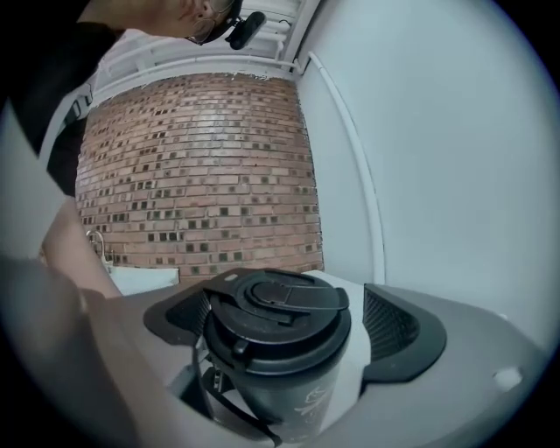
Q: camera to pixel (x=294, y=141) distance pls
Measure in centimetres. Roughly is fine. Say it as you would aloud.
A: Eighty-four centimetres.
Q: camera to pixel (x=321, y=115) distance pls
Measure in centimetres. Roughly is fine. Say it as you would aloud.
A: Sixty-nine centimetres.
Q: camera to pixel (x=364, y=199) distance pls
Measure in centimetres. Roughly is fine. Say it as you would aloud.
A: Forty-eight centimetres.
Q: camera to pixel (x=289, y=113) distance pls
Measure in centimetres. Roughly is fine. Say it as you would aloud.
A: Eighty-six centimetres.
